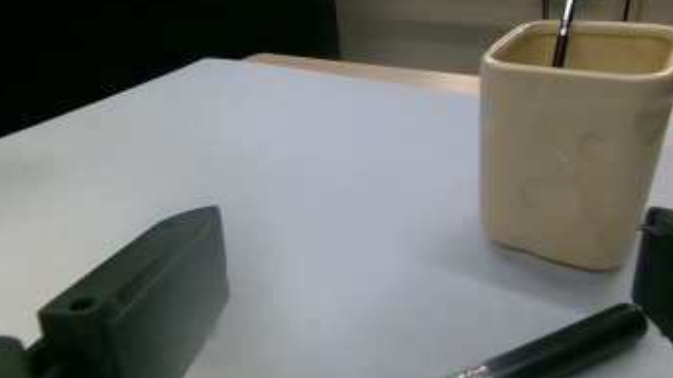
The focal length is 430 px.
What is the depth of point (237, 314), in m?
0.230
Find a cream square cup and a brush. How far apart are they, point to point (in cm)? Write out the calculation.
Cream square cup: at (577, 144), depth ≈ 18.5 cm
Brush: at (506, 371), depth ≈ 17.1 cm
Offset across the image ≈ 9.9 cm
Depth offset = 18.5 − 17.1 = 1.4 cm
Total distance = √(offset across the image² + depth offset²) = √(9.9² + 1.4²) = 10.0 cm
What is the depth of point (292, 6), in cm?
125.6
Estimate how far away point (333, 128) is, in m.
0.406
